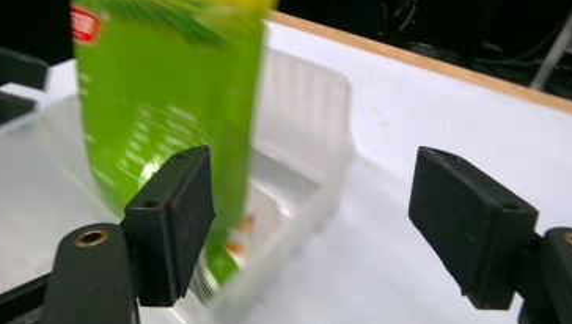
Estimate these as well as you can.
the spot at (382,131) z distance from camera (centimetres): 31.7
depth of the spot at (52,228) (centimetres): 21.9
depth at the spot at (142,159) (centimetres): 17.0
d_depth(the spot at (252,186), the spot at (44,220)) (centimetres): 5.8
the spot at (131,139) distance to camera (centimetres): 17.2
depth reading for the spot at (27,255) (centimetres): 21.3
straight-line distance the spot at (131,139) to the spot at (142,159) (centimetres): 1.2
